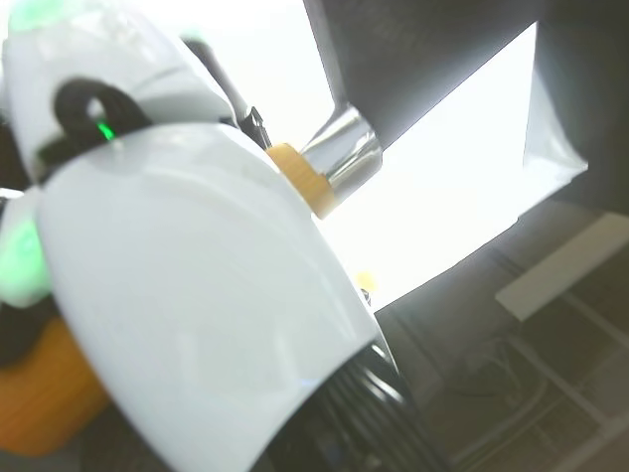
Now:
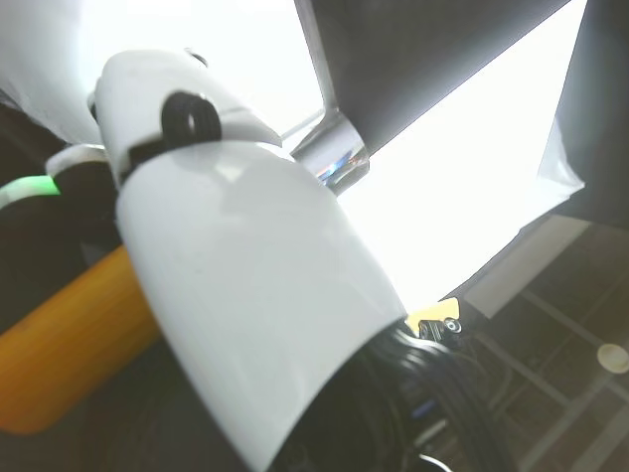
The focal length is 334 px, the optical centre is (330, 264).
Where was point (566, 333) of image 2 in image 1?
[614, 345]
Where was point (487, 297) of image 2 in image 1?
[520, 298]
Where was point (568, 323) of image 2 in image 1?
[618, 335]
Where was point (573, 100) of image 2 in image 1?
[557, 66]
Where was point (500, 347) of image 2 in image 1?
[534, 353]
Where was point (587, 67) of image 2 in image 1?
[564, 24]
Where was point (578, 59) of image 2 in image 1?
[551, 15]
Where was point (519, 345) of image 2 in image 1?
[556, 353]
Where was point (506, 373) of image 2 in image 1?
[539, 381]
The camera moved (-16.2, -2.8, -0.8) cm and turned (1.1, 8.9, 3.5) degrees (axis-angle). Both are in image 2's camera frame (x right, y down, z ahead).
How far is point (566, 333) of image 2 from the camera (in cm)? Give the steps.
Match in image 1: (614, 345)
Lens distortion: too large to triangulate
Depth: about 203.0 cm
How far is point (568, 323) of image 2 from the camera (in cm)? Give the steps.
Match in image 1: (618, 335)
Lens distortion: too large to triangulate
Depth: about 203.7 cm
